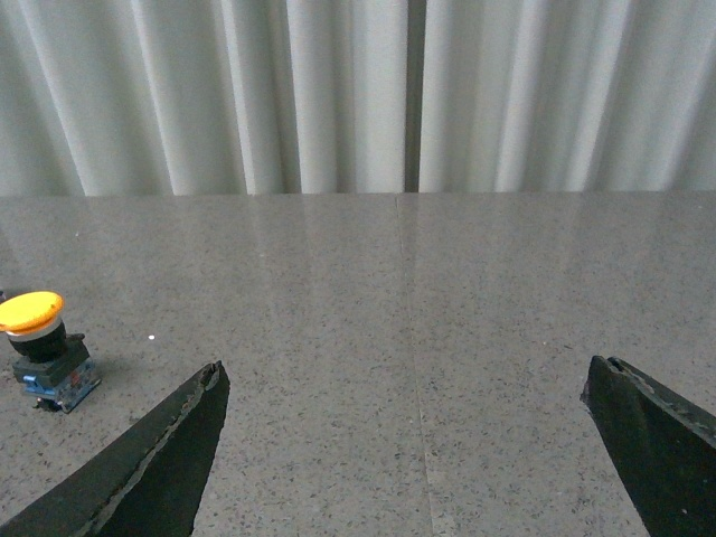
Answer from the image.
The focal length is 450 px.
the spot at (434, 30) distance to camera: 56 cm
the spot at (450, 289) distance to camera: 43 cm
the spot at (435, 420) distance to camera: 29 cm
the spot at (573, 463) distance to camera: 26 cm
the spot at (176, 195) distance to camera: 68 cm
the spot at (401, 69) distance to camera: 59 cm
